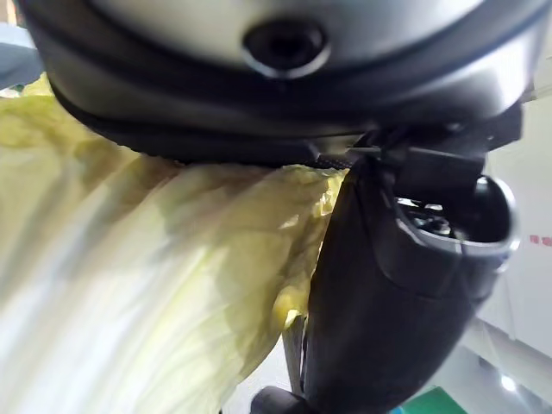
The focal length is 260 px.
> Find the distance between the surface at (x=147, y=239) and the camera. No need to be exact. Answer in a sentence.
The distance from the camera to the surface at (x=147, y=239) is 3 inches.
> Find the distance between the surface at (x=58, y=163) and the camera. No need to be exact. Answer in a sentence.
The distance from the camera to the surface at (x=58, y=163) is 3 inches.
> Find the distance between the surface at (x=415, y=103) and the camera. No need to be exact. Answer in a sentence.
The distance from the camera to the surface at (x=415, y=103) is 2 inches.
> Check: the surface at (x=56, y=241) nearer than 1 inch to camera?
No.
